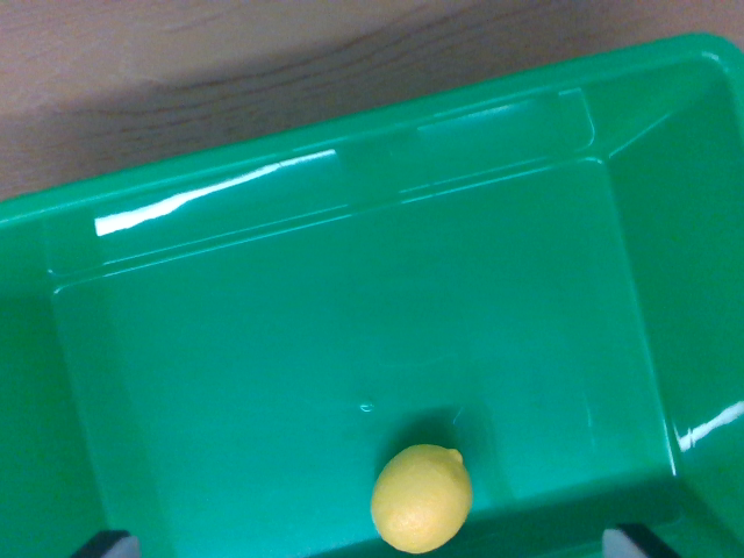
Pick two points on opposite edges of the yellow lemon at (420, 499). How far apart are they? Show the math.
True span ≈ 5.6 cm
Edge pixels: (371, 499), (472, 499)
Span in pixels = 472 − 371 = 101 px
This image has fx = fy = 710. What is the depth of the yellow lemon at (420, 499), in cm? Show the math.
Depth = focal length × true span ÷ span in pixels = 710 × 5.6 ÷ 101 = 39.4 cm
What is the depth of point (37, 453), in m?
0.396
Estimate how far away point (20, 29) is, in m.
0.433
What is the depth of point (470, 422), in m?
0.434
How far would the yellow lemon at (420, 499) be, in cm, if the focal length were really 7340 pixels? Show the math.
Depth = focal length × true span ÷ span in pixels = 7340 × 5.6 ÷ 101 = 407.0 cm
